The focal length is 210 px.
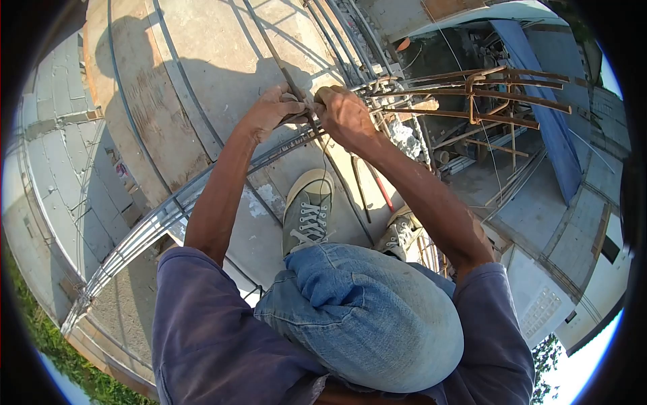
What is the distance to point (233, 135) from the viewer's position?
0.29m

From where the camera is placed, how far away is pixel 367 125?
0.28m

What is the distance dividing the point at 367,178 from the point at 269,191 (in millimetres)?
236

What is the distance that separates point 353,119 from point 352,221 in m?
0.31

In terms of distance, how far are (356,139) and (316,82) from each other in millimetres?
207

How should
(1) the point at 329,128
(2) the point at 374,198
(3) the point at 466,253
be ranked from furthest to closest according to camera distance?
(2) the point at 374,198
(1) the point at 329,128
(3) the point at 466,253

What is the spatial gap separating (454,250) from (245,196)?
42.6 centimetres

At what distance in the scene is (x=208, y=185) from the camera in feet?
0.94

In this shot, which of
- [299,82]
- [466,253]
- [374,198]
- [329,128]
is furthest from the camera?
[374,198]

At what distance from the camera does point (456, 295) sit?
0.690ft

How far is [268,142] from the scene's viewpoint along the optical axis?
435 mm

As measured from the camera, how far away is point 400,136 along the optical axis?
0.48m

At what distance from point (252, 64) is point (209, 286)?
0.42 metres

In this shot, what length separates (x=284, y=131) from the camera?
428 millimetres

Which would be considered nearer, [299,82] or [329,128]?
[329,128]

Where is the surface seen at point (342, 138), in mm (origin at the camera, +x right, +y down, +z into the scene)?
(32, -97, 292)

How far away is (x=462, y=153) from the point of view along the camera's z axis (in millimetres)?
4764

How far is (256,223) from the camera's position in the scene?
1.630ft

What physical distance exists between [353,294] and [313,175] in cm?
29.9

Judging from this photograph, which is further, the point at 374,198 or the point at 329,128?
the point at 374,198

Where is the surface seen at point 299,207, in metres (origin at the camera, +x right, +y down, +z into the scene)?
(-0.046, 0.005, 0.447)

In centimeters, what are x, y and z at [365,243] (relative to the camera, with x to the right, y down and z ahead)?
(12.0, 10.5, 55.1)
